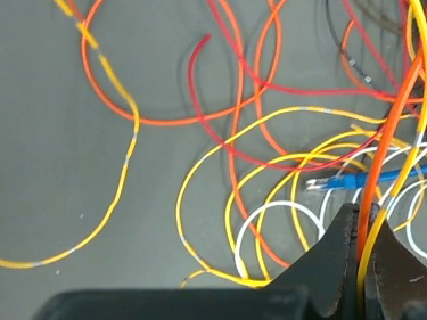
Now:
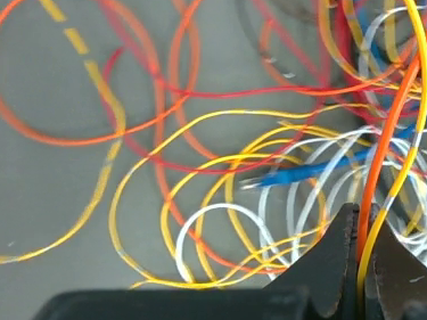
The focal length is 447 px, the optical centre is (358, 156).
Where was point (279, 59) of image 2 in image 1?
[358, 62]
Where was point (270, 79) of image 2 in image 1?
[348, 81]
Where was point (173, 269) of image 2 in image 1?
[231, 262]
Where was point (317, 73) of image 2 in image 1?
[393, 80]
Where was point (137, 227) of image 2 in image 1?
[202, 214]
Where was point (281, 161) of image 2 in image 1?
[347, 164]
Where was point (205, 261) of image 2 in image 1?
[261, 258]
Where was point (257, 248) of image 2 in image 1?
hidden
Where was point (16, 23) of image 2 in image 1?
out of view
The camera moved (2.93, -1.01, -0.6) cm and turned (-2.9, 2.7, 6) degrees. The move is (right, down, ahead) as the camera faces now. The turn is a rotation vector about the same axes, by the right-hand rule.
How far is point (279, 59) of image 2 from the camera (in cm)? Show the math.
Match in image 1: (358, 62)
Lens distortion: small
With the camera's turn undone = (358, 62) rotated by (2.9, -2.7, -6) degrees = (326, 40)
Shift in x = 326 - 279 = 47 px
Pixels from centre = 326 - 358 = -32 px
Depth = (focal length * move right - pixels from centre * move ahead) / shift = (447 * 2.93 - (-32) * (-0.6)) / 47 = (1309.71 - 19.2) / 47 = 1290.51 / 47 = 27.5 cm
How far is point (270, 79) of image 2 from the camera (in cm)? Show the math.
Match in image 1: (348, 81)
Lens distortion: small
With the camera's turn undone = (348, 81) rotated by (2.9, -2.7, -6) degrees = (318, 60)
Shift in x = 318 - 270 = 48 px
Pixels from centre = 318 - 358 = -40 px
Depth = (focal length * move right - pixels from centre * move ahead) / shift = (447 * 2.93 - (-40) * (-0.6)) / 48 = (1309.71 - 24) / 48 = 1285.71 / 48 = 26.8 cm
